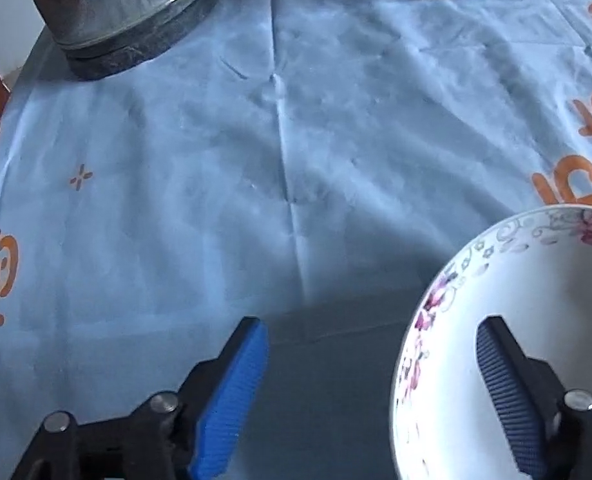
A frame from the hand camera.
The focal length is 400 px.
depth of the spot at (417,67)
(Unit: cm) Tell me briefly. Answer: The spot at (417,67) sits 22.7 cm from the camera.
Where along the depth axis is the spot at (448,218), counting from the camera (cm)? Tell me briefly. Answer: The camera sees the spot at (448,218) at a depth of 18.7 cm.
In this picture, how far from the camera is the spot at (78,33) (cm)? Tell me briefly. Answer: In camera coordinates, the spot at (78,33) has a depth of 25.4 cm.
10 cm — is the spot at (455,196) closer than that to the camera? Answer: no
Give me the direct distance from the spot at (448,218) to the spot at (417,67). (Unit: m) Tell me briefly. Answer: The Euclidean distance from the spot at (448,218) to the spot at (417,67) measures 0.109 m.
